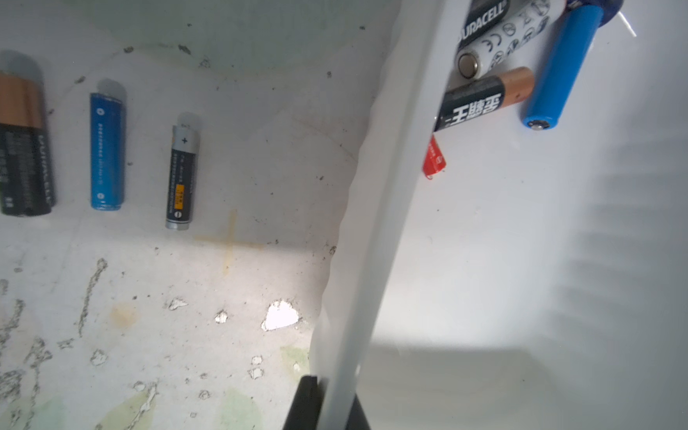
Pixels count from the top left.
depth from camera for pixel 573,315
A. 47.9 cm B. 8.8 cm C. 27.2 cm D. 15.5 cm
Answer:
D
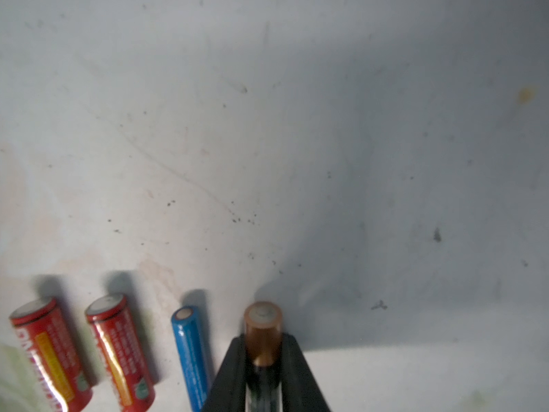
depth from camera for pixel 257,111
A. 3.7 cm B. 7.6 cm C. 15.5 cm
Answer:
B
